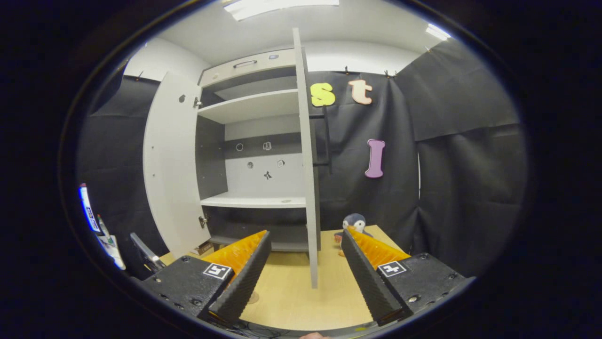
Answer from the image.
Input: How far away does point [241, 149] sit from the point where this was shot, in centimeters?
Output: 78.4 centimetres
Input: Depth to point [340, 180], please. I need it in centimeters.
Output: 102.6 centimetres
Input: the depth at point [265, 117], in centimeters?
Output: 75.1 centimetres
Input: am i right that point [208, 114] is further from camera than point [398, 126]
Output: Nope
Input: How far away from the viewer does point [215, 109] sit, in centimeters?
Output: 52.2 centimetres
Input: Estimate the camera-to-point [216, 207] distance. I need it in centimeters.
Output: 66.4 centimetres
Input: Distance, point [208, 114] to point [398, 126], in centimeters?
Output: 122.3 centimetres
